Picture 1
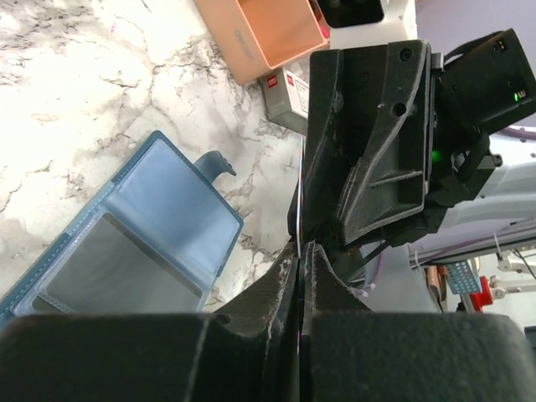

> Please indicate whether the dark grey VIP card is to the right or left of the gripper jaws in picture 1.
left
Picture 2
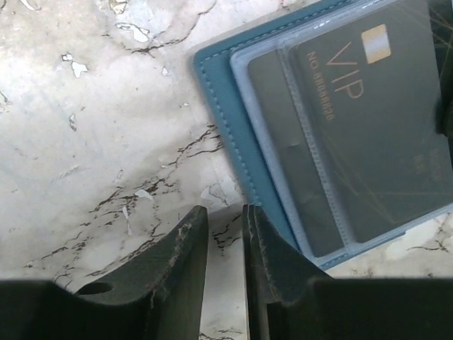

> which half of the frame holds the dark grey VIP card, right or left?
right
